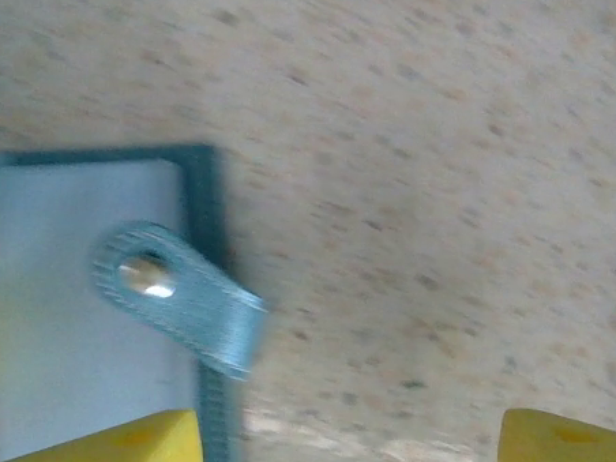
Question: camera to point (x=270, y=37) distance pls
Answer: 142 millimetres

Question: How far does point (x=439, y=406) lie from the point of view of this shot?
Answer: 145 millimetres

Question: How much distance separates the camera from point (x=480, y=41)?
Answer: 137 millimetres

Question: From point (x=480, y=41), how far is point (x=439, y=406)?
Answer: 99 millimetres

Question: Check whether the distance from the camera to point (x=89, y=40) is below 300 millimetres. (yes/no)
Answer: Yes

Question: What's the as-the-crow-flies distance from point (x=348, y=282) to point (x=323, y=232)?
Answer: 15 millimetres

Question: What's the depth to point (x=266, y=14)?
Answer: 142 millimetres

